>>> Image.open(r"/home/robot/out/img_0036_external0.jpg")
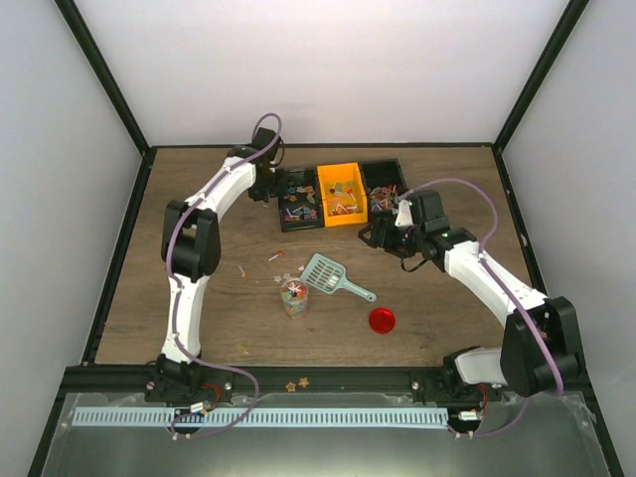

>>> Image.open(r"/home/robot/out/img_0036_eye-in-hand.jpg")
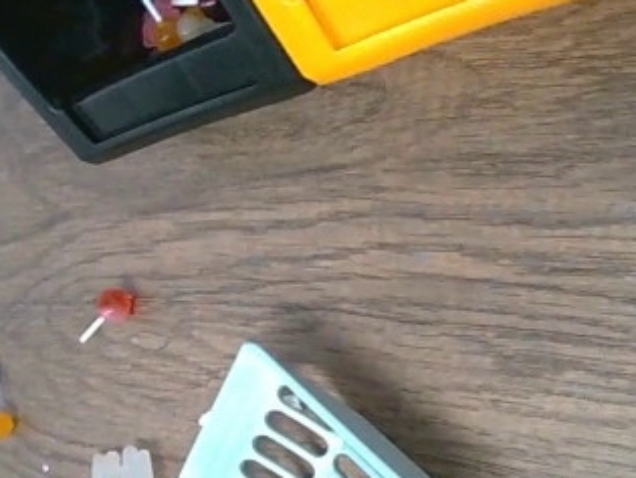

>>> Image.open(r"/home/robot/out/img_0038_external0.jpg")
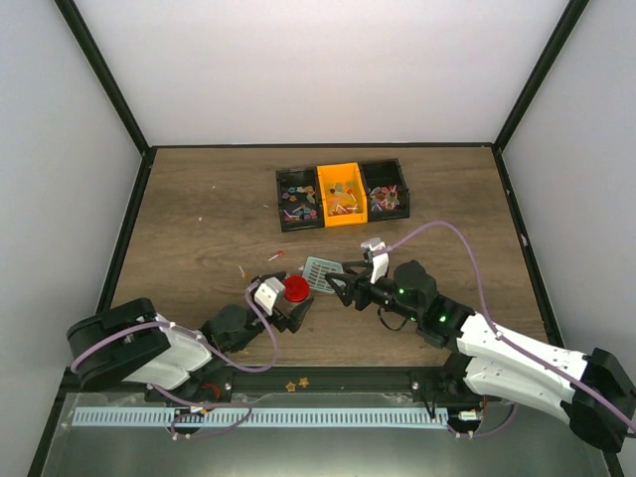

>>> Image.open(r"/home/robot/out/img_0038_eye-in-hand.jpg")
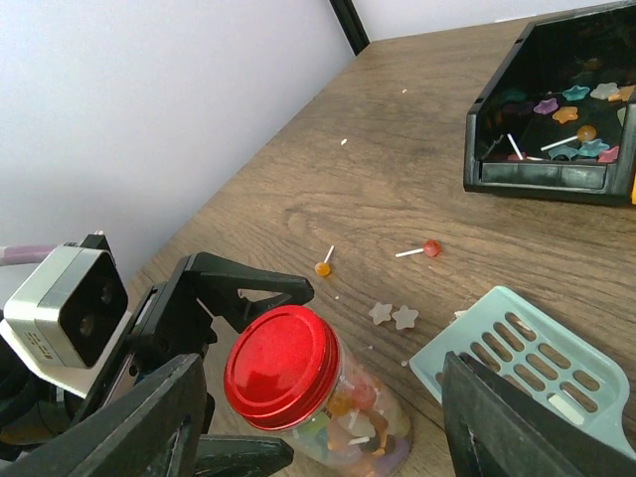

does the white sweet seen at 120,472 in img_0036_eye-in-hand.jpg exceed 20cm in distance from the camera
yes
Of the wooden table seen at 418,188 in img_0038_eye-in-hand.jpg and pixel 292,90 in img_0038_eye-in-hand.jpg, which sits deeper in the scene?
pixel 292,90 in img_0038_eye-in-hand.jpg
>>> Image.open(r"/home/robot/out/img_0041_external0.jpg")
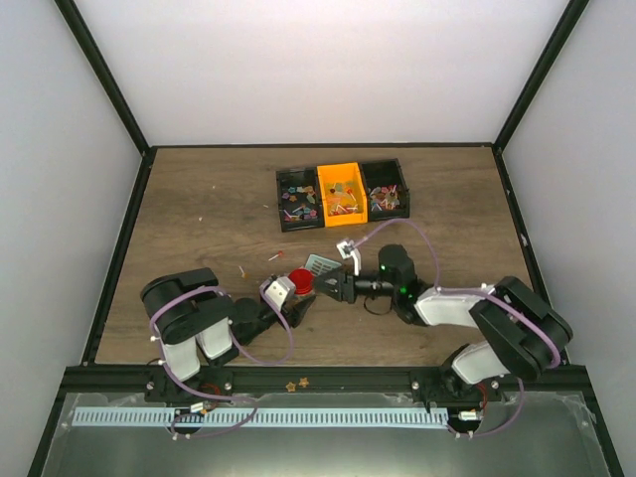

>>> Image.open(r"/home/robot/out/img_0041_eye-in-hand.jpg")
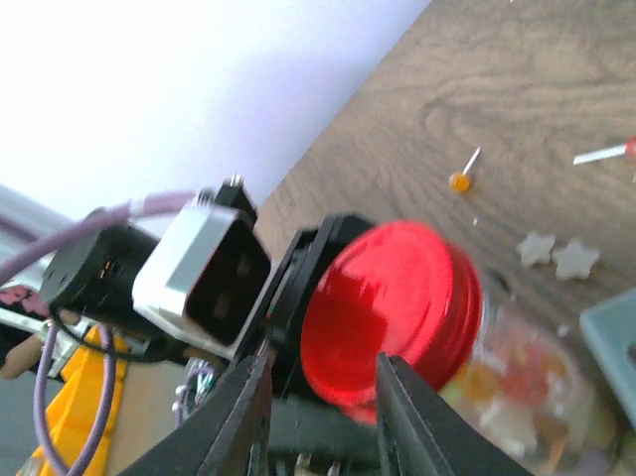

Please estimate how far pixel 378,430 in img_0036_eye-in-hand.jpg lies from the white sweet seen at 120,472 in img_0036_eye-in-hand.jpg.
about 13.4cm
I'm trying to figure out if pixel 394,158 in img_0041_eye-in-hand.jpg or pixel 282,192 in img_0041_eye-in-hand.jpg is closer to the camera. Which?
pixel 394,158 in img_0041_eye-in-hand.jpg
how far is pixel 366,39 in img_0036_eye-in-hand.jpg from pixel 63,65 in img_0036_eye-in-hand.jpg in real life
about 14.1cm
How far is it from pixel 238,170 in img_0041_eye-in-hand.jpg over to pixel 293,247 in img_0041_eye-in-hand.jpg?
about 49.1cm
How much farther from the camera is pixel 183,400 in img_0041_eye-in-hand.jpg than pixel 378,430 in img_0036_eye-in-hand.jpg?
20.6cm
